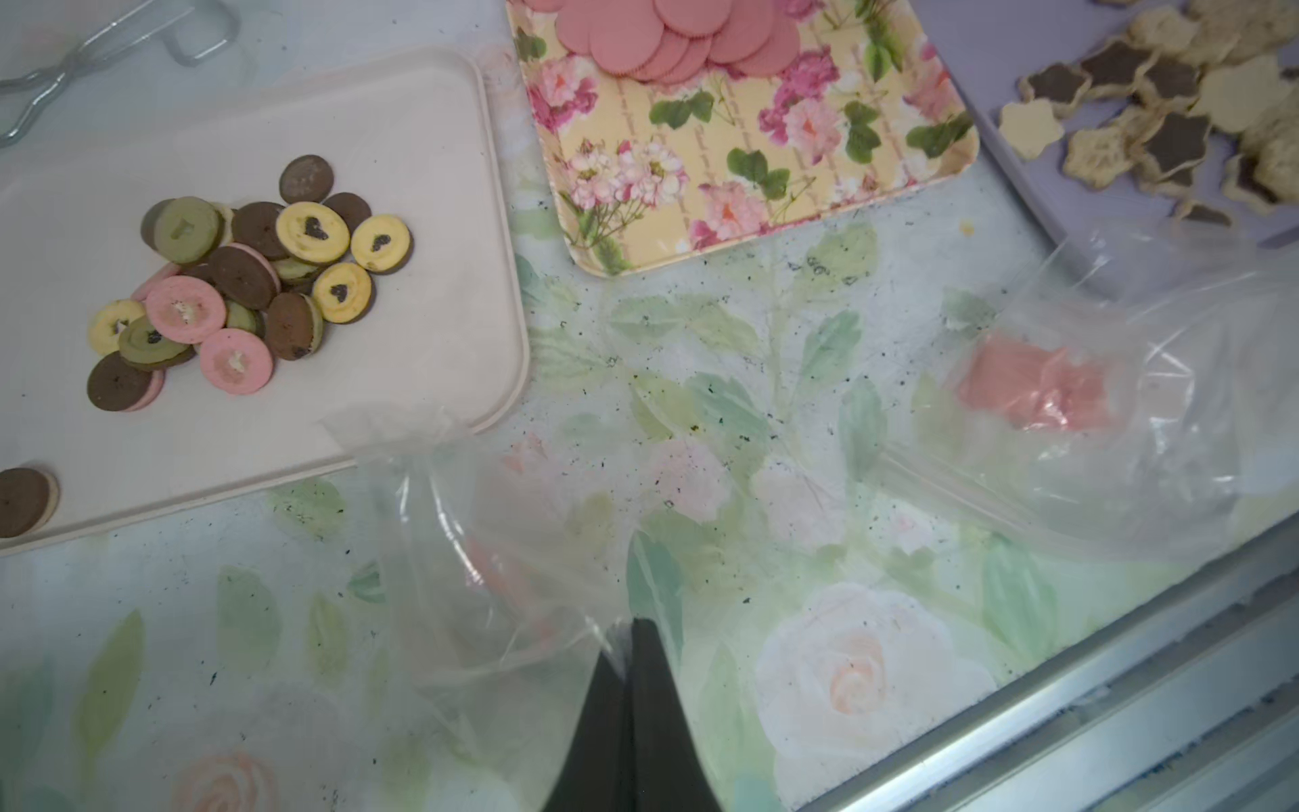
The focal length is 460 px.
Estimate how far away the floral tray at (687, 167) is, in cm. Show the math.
Actual span ≈ 22.4 cm
Edge pixels: (542, 144), (931, 45)
Span in pixels = √((931 - 542)² + (144 - 45)²) = 401 px
Distance = focal length × actual span / span in pixels = 460 × 22.4 / 401 = 25.7 cm
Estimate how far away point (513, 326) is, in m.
0.244
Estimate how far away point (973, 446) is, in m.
0.214
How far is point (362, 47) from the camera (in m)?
0.302
